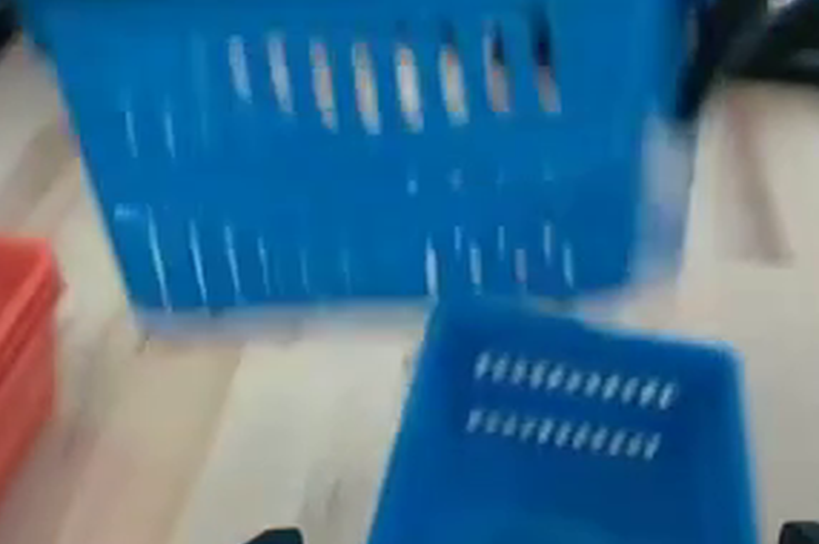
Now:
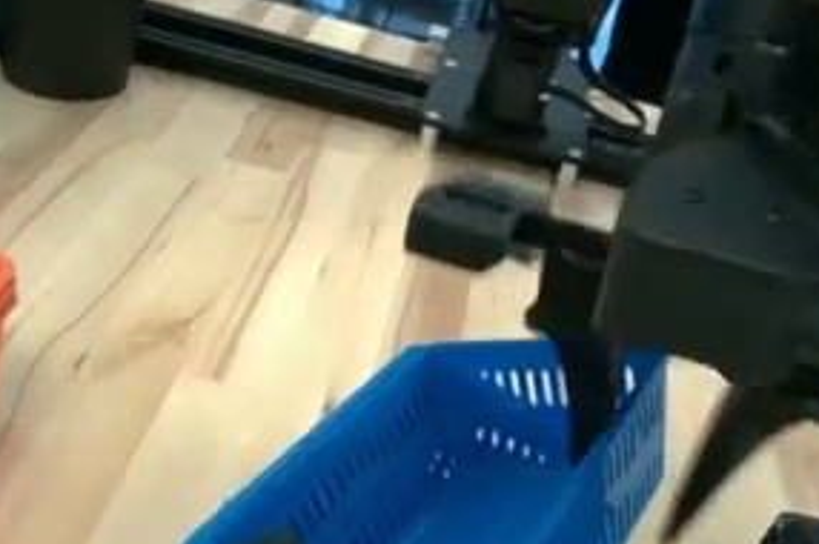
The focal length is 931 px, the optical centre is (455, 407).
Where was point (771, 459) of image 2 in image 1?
out of view
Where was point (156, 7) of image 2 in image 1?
out of view
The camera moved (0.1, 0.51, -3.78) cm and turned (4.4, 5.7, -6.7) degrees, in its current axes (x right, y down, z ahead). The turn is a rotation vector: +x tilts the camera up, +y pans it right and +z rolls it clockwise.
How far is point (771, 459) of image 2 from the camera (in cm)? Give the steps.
Same point in image 1: out of view, so can't triangulate
Estimated depth ≈ 50.7 cm
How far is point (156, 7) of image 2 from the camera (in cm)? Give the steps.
Same point in image 1: out of view, so can't triangulate
Estimated depth ≈ 72.4 cm
